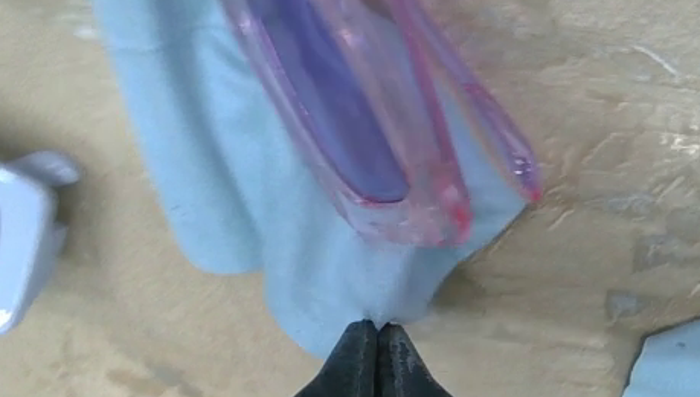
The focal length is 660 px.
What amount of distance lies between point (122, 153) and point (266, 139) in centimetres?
4.2

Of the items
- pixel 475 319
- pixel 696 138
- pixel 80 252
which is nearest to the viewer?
pixel 696 138

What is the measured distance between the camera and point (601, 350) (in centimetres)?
16.3

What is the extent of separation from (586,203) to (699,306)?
0.126 ft

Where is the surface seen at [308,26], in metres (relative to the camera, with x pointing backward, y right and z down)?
(-0.138, -0.008, -0.034)

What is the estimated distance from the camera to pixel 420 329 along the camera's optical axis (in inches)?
6.84

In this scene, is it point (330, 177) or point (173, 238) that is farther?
point (173, 238)

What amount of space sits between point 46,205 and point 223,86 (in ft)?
0.18

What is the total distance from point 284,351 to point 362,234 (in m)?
0.06

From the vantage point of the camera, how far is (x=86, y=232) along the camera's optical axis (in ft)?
0.61

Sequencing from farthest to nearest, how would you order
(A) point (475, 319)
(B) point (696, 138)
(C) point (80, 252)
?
(C) point (80, 252), (A) point (475, 319), (B) point (696, 138)

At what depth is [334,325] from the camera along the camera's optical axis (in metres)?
0.15

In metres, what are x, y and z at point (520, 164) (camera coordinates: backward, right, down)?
(-0.145, 0.037, -0.007)

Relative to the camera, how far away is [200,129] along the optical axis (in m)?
0.16

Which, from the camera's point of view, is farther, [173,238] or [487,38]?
[173,238]

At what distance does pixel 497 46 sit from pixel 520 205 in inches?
1.34

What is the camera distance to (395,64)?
13.5 cm

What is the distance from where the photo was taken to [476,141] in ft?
0.45

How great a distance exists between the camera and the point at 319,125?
14.4 cm

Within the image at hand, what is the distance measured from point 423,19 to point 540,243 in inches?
2.30

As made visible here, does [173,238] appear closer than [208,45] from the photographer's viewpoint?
No

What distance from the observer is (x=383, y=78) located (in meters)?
0.14

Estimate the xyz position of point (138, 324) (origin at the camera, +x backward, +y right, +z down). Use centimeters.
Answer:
(-19.6, -6.3, 3.7)
